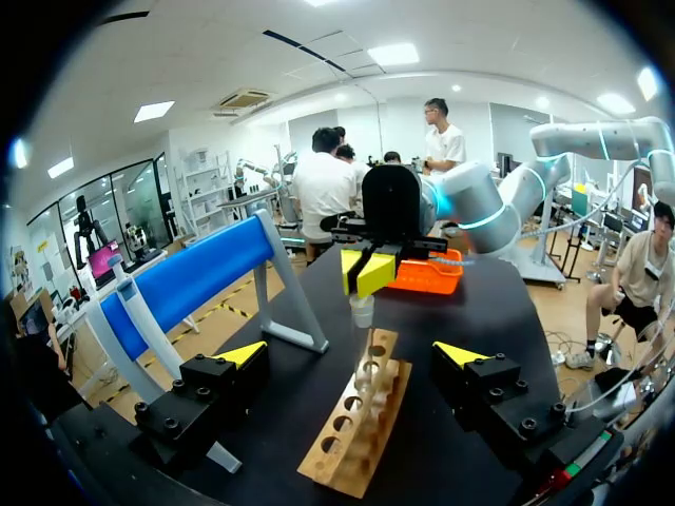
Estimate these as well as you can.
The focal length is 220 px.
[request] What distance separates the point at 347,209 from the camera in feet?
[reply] Depth: 5 feet.
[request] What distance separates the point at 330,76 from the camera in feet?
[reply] Depth: 9 feet.
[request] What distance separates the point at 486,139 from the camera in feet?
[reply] Depth: 12 feet.
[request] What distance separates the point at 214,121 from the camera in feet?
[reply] Depth: 12 feet.
